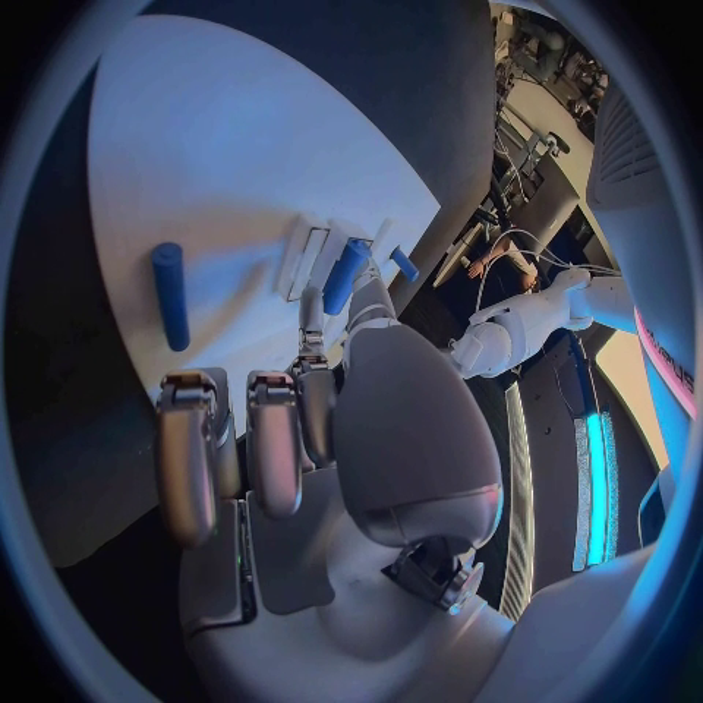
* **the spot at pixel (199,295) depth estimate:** 93 millimetres
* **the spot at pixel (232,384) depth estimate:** 181 millimetres
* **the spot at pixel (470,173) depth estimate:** 269 millimetres
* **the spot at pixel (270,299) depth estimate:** 146 millimetres
